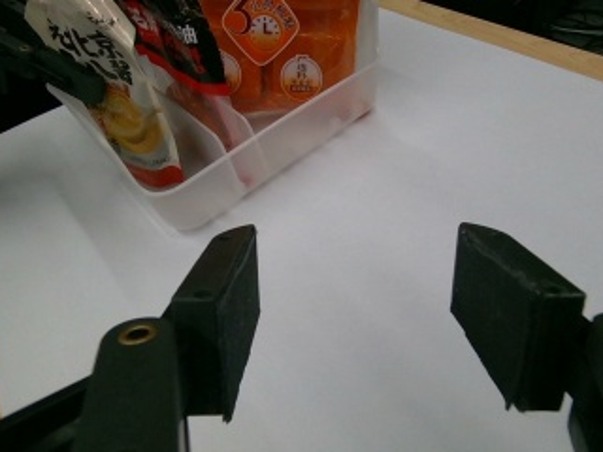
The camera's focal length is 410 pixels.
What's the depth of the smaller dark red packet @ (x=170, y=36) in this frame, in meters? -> I'd estimate 0.274 m.
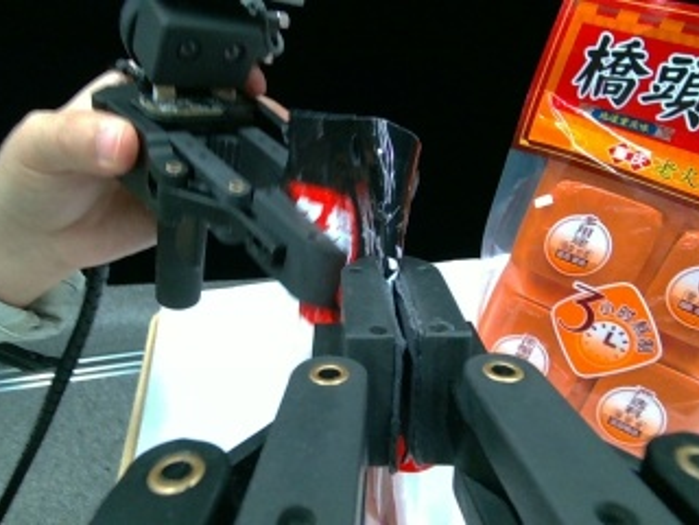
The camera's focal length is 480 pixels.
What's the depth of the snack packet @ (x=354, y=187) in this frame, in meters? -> I'd estimate 0.133 m.
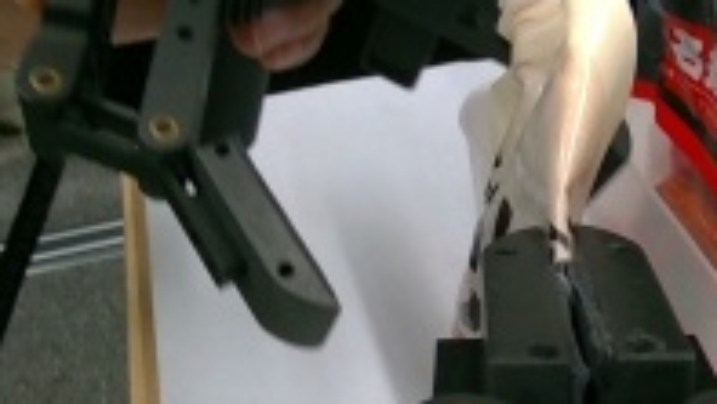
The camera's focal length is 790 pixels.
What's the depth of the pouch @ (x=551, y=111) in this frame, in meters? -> I'd estimate 0.113 m.
